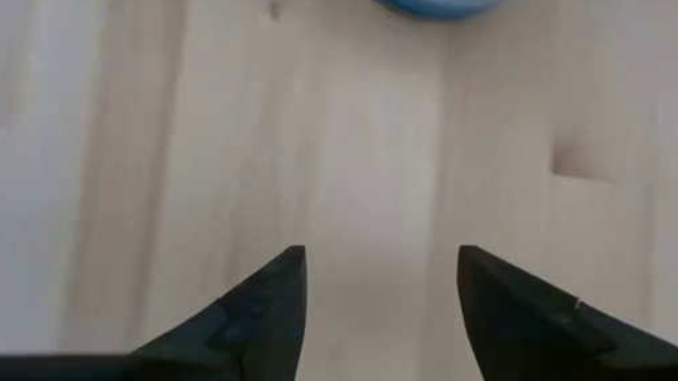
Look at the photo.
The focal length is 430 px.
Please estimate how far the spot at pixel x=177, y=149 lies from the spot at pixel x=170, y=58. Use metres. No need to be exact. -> Close to 0.03 metres.
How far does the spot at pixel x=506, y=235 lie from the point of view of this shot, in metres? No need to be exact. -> About 0.16 metres from the camera.
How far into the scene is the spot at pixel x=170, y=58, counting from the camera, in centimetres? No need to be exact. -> 15 centimetres from the camera.
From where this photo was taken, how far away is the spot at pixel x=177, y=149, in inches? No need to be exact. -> The spot at pixel x=177, y=149 sits about 6 inches away.
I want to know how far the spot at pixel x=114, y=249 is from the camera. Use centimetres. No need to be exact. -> I'd say 14 centimetres.
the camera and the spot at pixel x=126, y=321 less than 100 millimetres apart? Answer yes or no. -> No.
